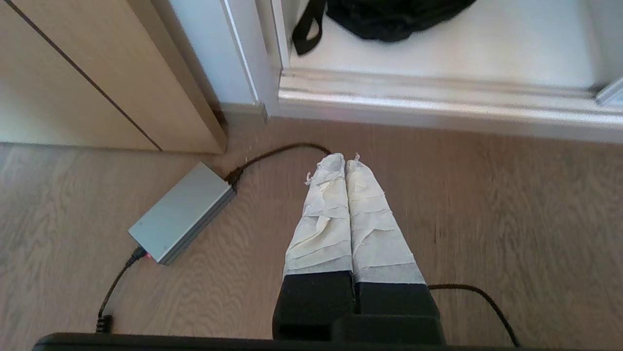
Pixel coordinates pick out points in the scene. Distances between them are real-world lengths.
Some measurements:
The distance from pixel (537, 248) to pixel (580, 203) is 15.7 cm.
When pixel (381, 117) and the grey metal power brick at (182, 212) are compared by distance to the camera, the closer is the grey metal power brick at (182, 212).
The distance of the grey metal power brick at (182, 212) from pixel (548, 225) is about 79.6 cm.
